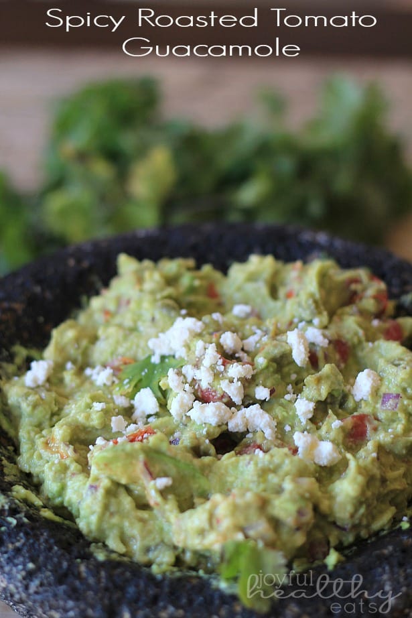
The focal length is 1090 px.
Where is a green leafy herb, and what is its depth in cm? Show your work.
Location: (253, 572)
Edge pixels: (234, 541), (270, 602)
Size in pixels = √((270 − 234)² + (602 − 541)²) = 71 px
Real size ≈ 2.2 cm
Distance from the camera = focal length × real size ÷ size in pixels = 1090 × 2.2 ÷ 71 = 33.8 cm
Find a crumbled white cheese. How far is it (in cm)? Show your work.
Location: (175, 338)
Edge pixels: (151, 357), (199, 321)
Size in pixels = √((199 − 151)² + (357 − 321)²) = 60 px
Real size ≈ 2.3 cm
Distance from the camera = focal length × real size ÷ size in pixels = 1090 × 2.3 ÷ 60 = 41.8 cm
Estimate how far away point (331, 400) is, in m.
0.397
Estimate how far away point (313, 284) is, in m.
0.435
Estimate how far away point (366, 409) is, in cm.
39.3
